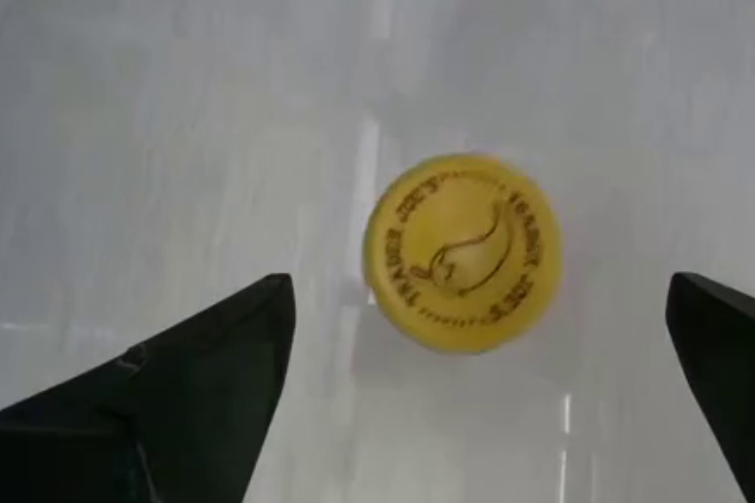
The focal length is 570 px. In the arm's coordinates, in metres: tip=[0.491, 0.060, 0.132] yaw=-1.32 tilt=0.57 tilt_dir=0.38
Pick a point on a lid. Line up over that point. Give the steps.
Lid: pixel (460, 253)
Where the gripper would land: (495, 306)
Error right in the image ≈ -0.008 m
Error up in the image ≈ 0.011 m
Image right, in the arm's axes = (cos(yaw), sin(yaw)) = (cos(-1.32), sin(-1.32)) = (0.248, -0.969)
Image up, in the arm's axes = (-sin(yaw), cos(yaw)) = (0.969, 0.248)
Move = error right · image right + error up · image up = -0.008 · (0.248, -0.969) + 0.011 · (0.969, 0.248) = (0.009, 0.010) m
New position = tip + move = (0.491, 0.060) + (0.009, 0.010) = (0.500, 0.070) m
Distance to move = √(0.009² + 0.010²) = 0.013 m
Lined up before moving (within 0.02 m)? 0.013 < 0.02, so yes
